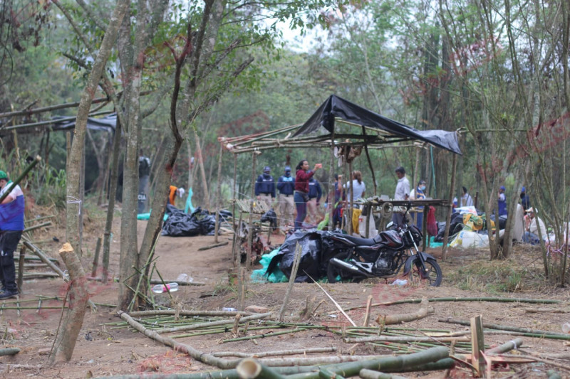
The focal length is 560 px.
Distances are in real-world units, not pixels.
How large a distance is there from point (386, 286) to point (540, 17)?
15.2ft

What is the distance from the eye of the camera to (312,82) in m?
22.2

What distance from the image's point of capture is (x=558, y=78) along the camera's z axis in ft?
23.8

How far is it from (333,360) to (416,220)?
10015 mm

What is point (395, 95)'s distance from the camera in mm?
20359

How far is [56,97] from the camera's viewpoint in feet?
62.2

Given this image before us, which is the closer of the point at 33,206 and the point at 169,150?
the point at 169,150

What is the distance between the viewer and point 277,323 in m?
5.15

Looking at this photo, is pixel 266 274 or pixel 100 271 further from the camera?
pixel 100 271

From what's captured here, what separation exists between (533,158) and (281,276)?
13.0 ft

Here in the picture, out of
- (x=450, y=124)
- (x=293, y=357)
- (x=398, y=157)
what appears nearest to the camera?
(x=293, y=357)

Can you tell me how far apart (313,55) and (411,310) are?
638 inches

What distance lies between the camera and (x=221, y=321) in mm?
5293

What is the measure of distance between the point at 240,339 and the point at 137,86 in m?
3.28

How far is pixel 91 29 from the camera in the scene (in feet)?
25.5

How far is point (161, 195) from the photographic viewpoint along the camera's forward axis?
22.0 feet

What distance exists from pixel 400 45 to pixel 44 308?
47.0 feet

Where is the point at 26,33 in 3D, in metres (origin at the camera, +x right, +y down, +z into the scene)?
(-4.02, -2.43, 8.74)

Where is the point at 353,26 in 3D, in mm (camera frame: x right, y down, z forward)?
(2186, -5242, 18031)

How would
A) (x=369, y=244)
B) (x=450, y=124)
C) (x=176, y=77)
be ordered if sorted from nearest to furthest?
1. (x=176, y=77)
2. (x=369, y=244)
3. (x=450, y=124)

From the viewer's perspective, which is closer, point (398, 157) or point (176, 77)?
point (176, 77)

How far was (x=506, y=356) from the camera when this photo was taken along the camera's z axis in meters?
3.61

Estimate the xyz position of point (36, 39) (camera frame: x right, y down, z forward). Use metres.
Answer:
(-3.55, -2.15, 8.02)
